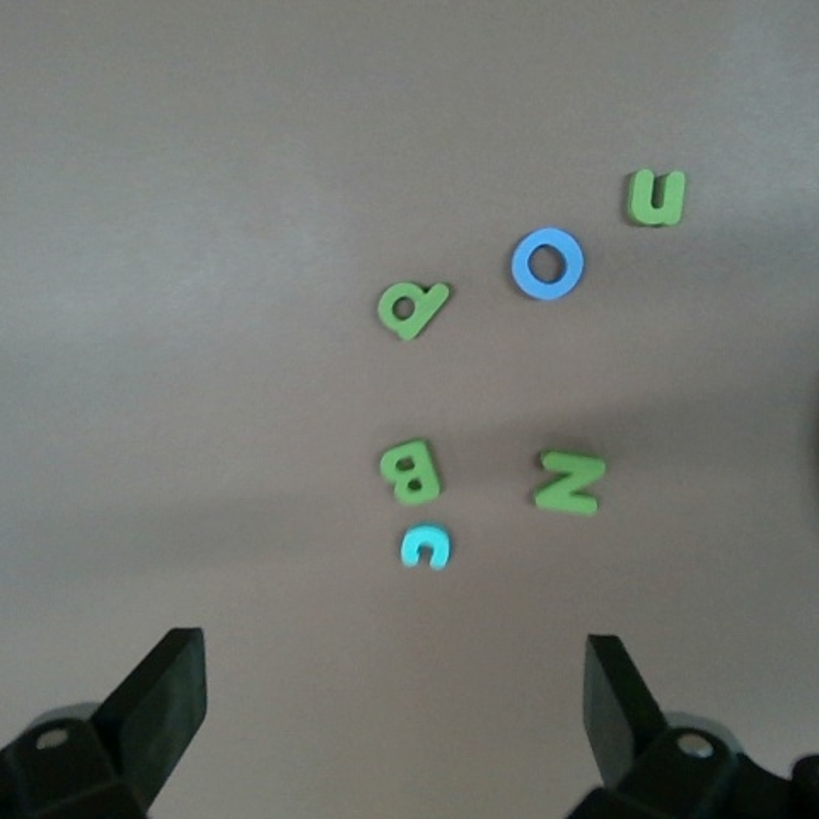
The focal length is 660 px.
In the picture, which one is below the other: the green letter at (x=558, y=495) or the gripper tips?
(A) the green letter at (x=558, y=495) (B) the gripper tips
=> B
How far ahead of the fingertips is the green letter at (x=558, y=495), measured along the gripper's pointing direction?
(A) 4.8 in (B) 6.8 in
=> B
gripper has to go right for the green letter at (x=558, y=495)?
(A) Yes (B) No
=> A
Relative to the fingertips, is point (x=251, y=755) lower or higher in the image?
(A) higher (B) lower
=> B
